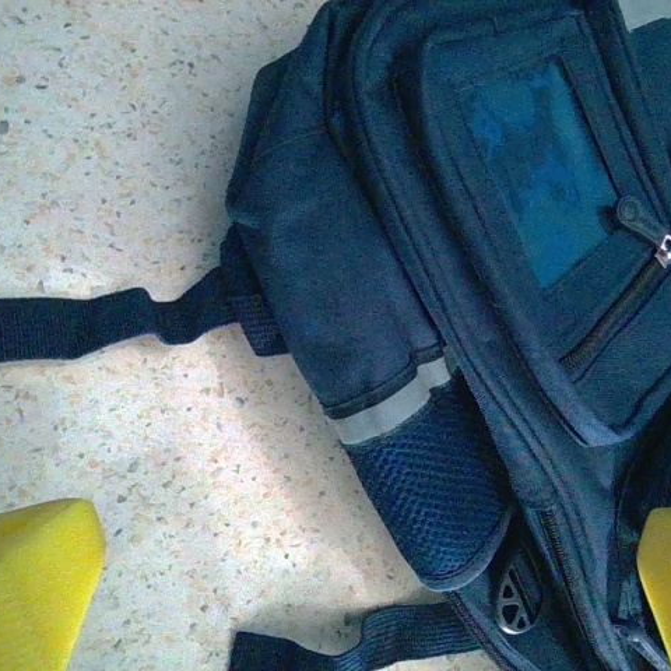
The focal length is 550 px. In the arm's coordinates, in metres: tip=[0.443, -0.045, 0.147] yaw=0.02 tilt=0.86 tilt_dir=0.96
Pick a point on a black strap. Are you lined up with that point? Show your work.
Black strap: pixel (41, 329)
Going straight down, the gripper lands at: (170, 482)
Gap right in the image ≈ -0.048 m
Gap up in the image ≈ 0.053 m
Image right, in the arm's axes = (cos(yaw), sin(yaw)) = (cos(0.02), sin(0.02)) = (1.000, 0.020)
Image up, in the arm's axes = (-sin(yaw), cos(yaw)) = (-0.020, 1.000)
Move = gap right × image right + gap up × image up = -0.048 × (1.000, 0.020) + 0.053 × (-0.020, 1.000) = (-0.049, 0.052) m
Target = tip + move = (0.443, -0.045) + (-0.049, 0.052) = (0.394, 0.007) m
Length of the move = √((-0.049)² + 0.052²) = 0.071 m
Lined up (within 0.02 m)? 0.071 ≥ 0.02, so no
